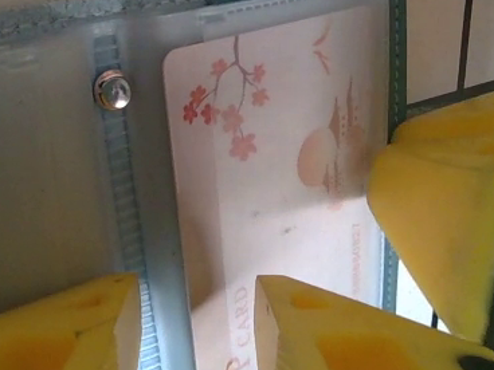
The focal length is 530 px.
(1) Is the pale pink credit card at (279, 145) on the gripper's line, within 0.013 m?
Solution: No.
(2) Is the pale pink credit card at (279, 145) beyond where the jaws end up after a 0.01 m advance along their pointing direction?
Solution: Yes.
